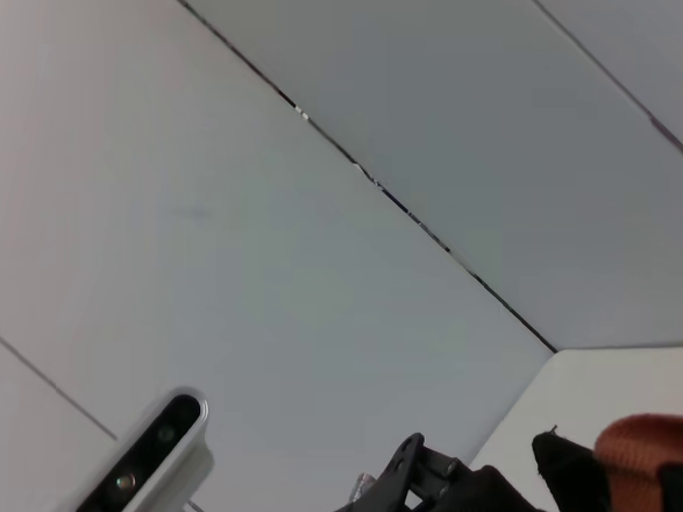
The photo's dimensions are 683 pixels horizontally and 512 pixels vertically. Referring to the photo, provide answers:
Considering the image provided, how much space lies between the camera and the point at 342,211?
0.83 meters

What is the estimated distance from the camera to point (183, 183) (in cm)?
80.1

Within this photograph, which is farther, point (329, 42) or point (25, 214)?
point (25, 214)

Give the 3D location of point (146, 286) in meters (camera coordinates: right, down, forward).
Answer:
(-0.213, 0.034, 0.780)

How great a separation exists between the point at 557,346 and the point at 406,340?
182mm

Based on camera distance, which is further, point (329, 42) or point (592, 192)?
point (329, 42)

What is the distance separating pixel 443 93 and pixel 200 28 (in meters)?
0.35

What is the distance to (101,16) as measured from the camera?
0.80m

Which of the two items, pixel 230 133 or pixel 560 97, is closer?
pixel 560 97

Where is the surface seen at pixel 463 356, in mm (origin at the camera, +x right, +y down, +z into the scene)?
(147, 121, 844)

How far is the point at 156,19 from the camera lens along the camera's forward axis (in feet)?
2.67

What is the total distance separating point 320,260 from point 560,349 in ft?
1.01

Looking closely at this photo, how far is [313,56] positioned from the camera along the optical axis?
0.72 metres

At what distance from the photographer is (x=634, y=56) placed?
0.44 metres

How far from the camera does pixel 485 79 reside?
555mm

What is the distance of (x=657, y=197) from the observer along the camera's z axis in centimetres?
52.1

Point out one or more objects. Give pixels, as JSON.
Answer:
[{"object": "orange strap", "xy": [668, 460]}]

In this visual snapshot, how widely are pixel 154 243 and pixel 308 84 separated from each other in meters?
0.24
